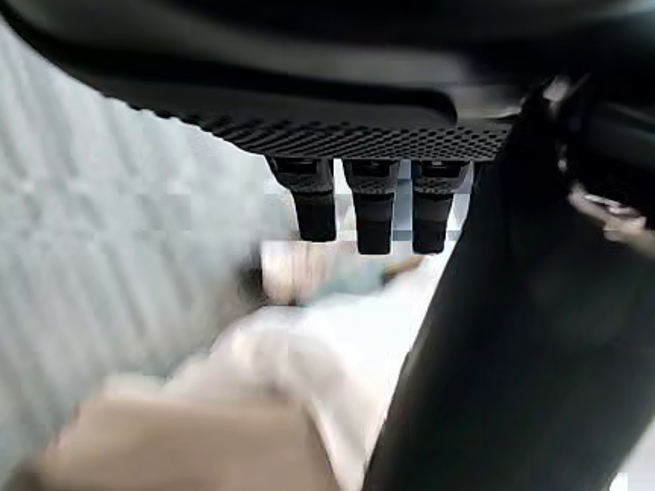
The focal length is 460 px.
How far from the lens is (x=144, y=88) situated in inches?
2.67

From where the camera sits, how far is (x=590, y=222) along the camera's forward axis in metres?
0.059

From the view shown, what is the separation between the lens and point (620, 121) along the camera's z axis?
0.210 feet

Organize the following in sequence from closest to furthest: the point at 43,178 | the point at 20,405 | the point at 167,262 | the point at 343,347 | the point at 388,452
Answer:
the point at 388,452 → the point at 343,347 → the point at 20,405 → the point at 43,178 → the point at 167,262

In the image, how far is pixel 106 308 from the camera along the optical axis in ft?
2.761

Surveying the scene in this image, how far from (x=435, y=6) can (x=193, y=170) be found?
1.080 m

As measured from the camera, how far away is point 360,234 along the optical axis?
18.0cm

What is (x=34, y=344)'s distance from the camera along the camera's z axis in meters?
0.738

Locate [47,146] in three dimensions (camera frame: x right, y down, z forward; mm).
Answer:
(-442, -160, 833)

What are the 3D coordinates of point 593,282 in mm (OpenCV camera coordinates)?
(37, 5, 59)

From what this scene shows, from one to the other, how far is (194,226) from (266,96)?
1.009 metres

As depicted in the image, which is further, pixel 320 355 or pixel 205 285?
pixel 205 285

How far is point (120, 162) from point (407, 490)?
37.60 inches

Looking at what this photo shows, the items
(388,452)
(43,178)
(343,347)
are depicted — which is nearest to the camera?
(388,452)

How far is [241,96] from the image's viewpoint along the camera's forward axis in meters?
0.069

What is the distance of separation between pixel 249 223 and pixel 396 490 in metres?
1.123

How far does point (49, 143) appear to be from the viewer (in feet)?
2.748

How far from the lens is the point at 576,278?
0.060 meters

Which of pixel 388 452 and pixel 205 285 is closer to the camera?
pixel 388 452

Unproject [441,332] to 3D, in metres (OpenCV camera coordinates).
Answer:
(0.020, 0.015, 0.079)

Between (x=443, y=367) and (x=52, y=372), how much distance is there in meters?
0.803

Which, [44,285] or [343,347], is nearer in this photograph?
[343,347]

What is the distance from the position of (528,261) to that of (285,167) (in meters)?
0.075
